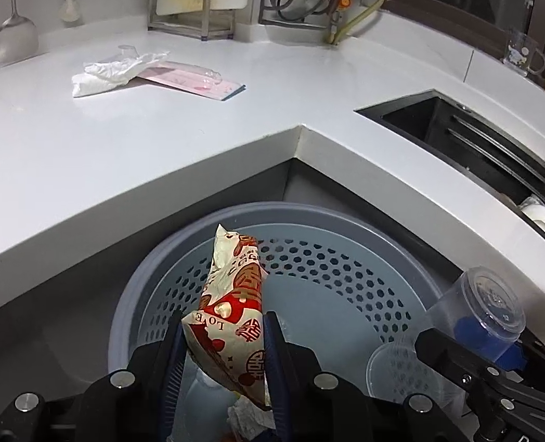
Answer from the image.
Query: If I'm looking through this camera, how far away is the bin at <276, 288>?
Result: About 34.9 cm.
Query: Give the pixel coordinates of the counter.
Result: <68, 163>
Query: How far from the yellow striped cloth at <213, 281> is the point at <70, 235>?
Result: I don't see the yellow striped cloth anywhere in the frame.
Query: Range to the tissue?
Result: About 27.6 cm.
